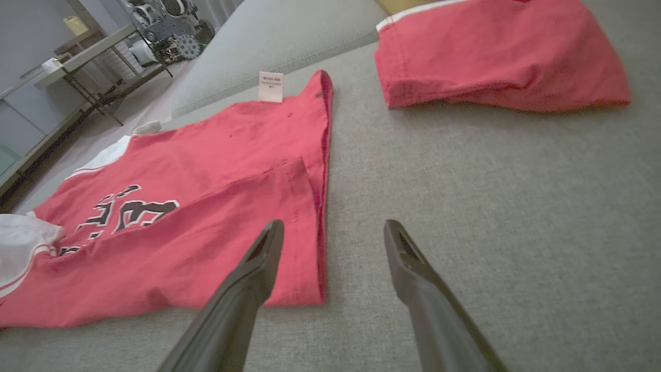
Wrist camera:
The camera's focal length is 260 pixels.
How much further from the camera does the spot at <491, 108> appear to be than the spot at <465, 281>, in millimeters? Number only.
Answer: 56
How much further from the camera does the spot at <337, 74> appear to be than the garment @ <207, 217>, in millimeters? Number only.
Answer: 113
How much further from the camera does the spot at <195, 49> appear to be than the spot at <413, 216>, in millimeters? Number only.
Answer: 2196
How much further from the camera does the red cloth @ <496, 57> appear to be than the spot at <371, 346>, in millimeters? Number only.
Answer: 38
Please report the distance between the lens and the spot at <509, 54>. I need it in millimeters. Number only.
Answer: 161
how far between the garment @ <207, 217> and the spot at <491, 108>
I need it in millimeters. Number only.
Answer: 222
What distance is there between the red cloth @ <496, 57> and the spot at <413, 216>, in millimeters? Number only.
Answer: 120
